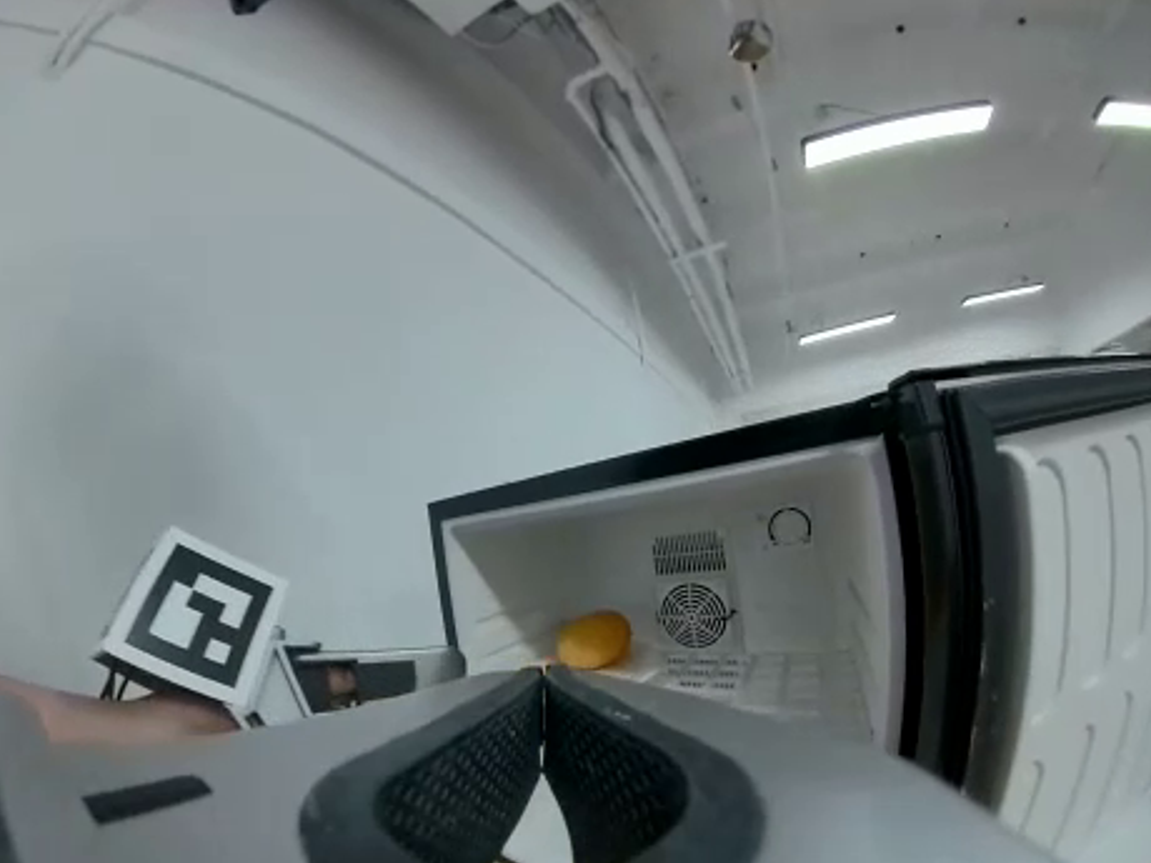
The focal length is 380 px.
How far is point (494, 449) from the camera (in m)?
0.898
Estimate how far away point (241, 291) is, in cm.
45.0
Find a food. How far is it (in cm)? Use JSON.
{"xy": [594, 639], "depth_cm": 38.5}
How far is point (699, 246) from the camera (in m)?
1.958
